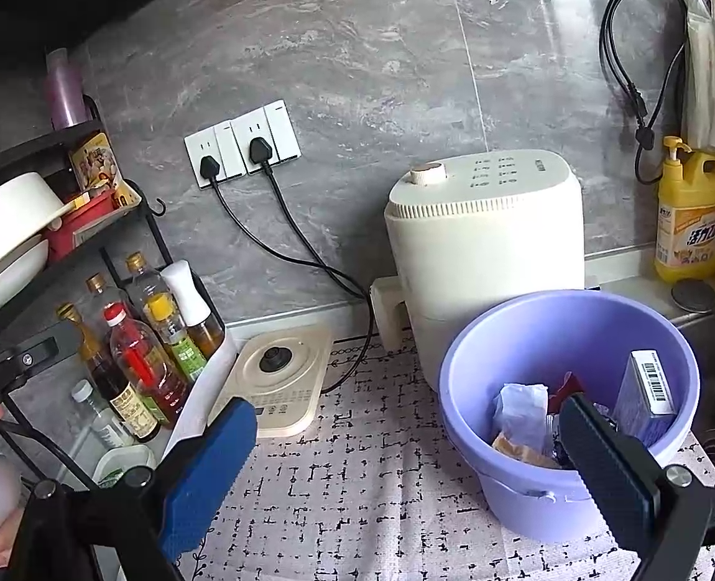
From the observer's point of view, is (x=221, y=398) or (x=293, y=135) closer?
(x=293, y=135)

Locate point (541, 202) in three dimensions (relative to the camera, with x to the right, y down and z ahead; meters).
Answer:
(0.153, -0.075, 0.288)

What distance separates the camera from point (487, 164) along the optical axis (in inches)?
15.75

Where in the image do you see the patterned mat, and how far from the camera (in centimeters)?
(381, 540), 31.6 centimeters

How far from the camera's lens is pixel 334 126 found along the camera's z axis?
1.633ft

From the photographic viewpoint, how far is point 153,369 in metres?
0.514

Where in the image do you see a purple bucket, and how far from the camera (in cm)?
(535, 496), 17.9 cm

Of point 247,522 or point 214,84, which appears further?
point 214,84

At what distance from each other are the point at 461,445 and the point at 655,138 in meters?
0.543

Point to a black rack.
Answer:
(20, 304)

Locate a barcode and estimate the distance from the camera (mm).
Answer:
[652,381], 198 mm

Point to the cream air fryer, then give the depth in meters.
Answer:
(485, 247), 0.315 meters

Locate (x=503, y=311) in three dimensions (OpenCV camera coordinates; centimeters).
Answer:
(12.6, 1.9, 31.2)

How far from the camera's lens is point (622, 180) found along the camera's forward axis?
18.45 inches

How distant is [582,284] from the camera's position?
0.342 metres

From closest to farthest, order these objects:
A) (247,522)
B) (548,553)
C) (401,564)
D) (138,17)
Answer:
(548,553)
(401,564)
(247,522)
(138,17)

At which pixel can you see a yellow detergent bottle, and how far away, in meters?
(692,216), 0.398 meters

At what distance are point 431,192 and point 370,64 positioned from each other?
23.8cm

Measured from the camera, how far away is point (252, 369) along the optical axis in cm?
59.1

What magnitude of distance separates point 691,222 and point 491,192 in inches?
15.32

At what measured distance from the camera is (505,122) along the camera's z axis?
0.463m

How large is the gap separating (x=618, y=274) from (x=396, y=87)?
1.530ft

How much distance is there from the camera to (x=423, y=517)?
0.328 metres
